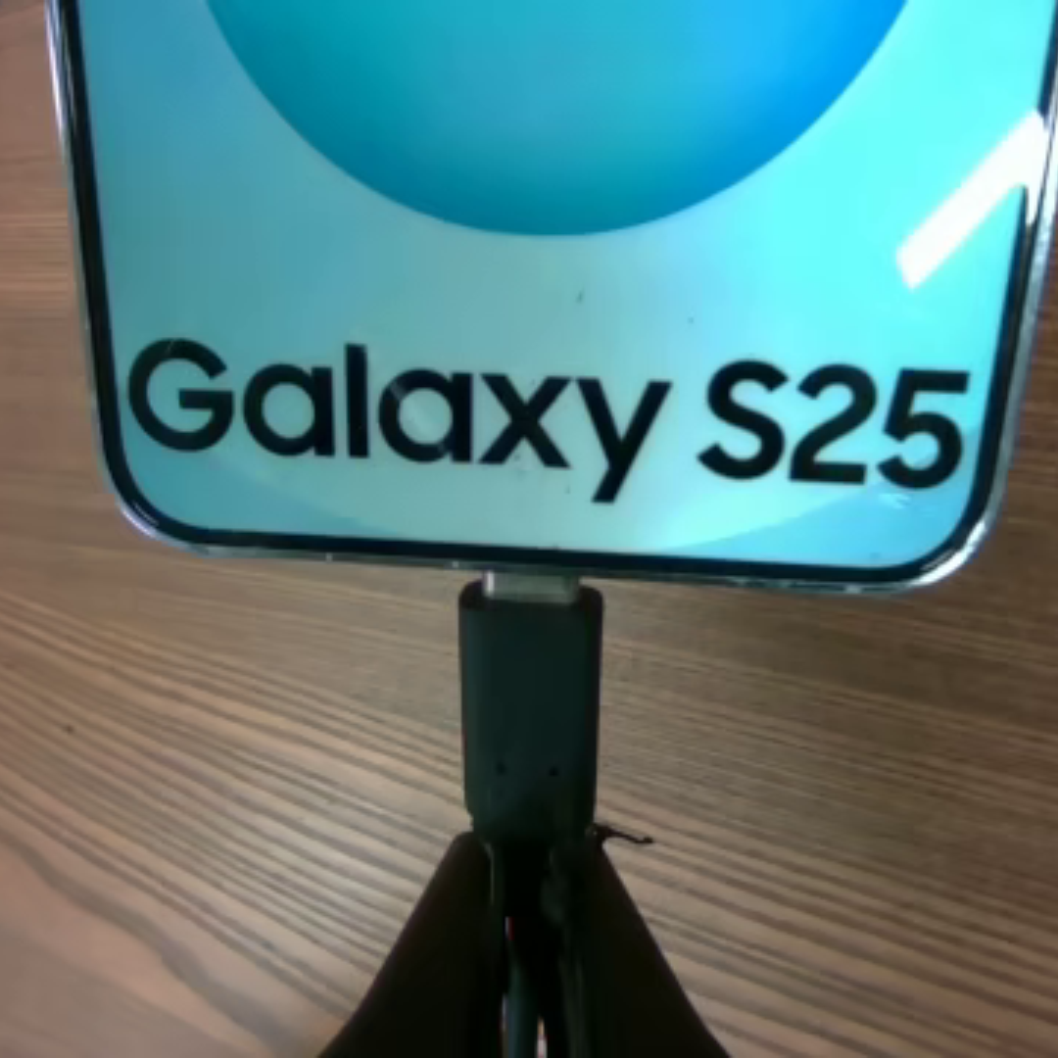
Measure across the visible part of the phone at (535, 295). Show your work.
Actual size ≈ 6.8 cm
Edges: (83, 295), (1035, 295)
Apparent size = 1035 - 83 = 952 px
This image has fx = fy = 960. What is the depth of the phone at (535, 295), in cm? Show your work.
Distance = focal length × actual size / apparent size = 960 × 6.8 / 952 = 6.9 cm
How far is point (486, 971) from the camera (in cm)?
6.8
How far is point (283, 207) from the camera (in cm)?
6.8
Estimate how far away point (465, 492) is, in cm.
7.3
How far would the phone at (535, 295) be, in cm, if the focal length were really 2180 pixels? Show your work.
Distance = focal length × actual size / apparent size = 2180 × 6.8 / 952 = 15.6 cm
